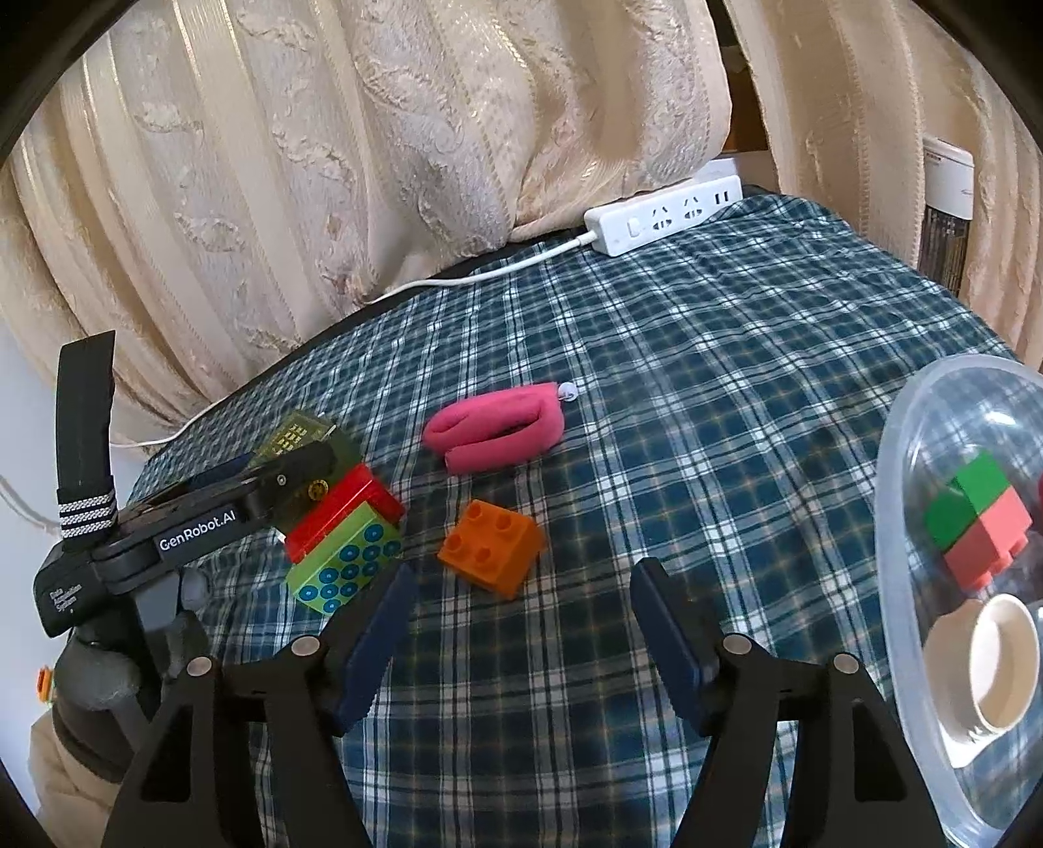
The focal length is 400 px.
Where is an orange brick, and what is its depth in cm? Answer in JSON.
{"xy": [494, 546], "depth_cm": 15.7}
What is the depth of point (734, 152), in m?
0.348
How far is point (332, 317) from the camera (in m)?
0.471
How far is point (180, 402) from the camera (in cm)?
50.4
